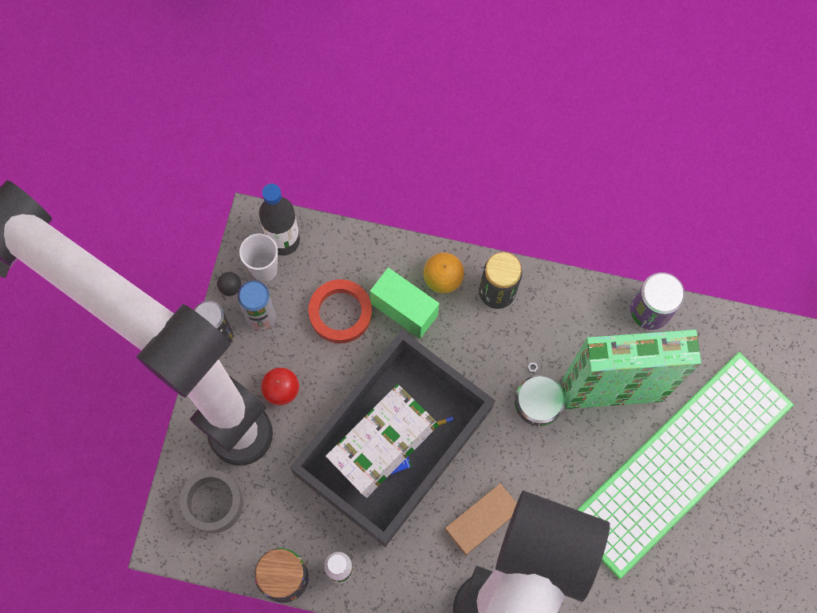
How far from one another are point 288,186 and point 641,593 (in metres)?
1.444

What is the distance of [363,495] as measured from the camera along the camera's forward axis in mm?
2074

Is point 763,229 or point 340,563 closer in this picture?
point 340,563

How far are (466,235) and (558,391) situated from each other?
975 mm

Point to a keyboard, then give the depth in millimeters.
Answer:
(684, 460), 2085 millimeters

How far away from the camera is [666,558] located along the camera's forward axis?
2.055m

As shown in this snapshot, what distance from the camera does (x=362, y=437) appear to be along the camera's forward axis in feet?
6.613

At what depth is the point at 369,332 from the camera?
2159 millimetres

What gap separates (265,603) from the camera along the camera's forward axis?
2754 mm

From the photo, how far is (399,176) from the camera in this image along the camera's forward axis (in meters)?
3.053

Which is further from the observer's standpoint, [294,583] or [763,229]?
[763,229]

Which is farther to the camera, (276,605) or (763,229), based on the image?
(763,229)

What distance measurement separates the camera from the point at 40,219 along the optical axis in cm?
172.2

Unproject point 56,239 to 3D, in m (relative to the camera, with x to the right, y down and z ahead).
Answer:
(-0.484, -0.093, 1.678)

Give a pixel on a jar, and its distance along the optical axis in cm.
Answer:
[500, 280], 205.0 cm

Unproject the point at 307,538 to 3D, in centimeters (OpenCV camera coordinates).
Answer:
(-17.0, 39.0, 205.5)

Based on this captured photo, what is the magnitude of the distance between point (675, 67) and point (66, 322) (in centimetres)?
166.0

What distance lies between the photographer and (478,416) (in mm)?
2043

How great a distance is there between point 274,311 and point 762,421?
867 mm
